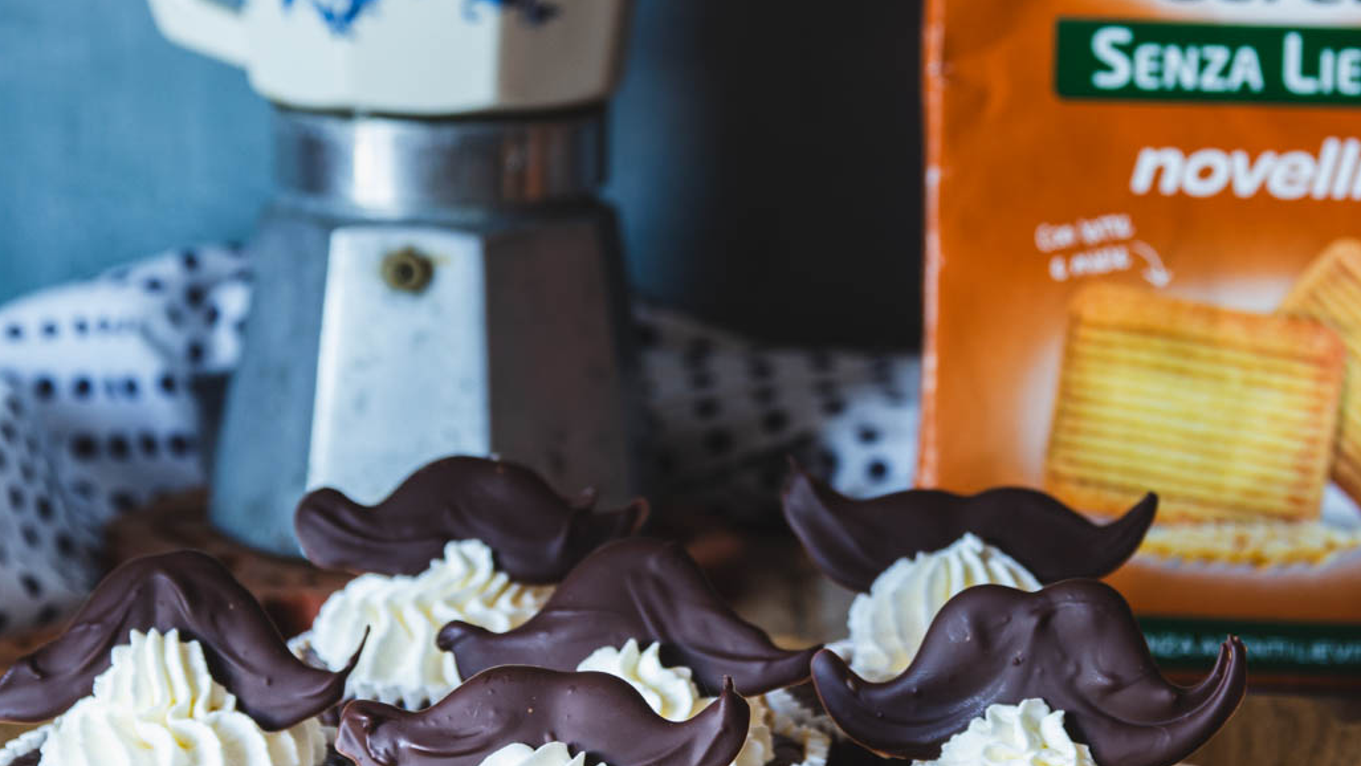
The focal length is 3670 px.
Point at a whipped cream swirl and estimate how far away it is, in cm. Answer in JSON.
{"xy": [170, 736], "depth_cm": 62.7}
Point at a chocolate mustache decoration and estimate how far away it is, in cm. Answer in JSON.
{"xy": [1047, 664], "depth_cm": 61.2}
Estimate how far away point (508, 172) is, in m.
0.854
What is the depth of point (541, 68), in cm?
84.5
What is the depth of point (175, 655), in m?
0.636
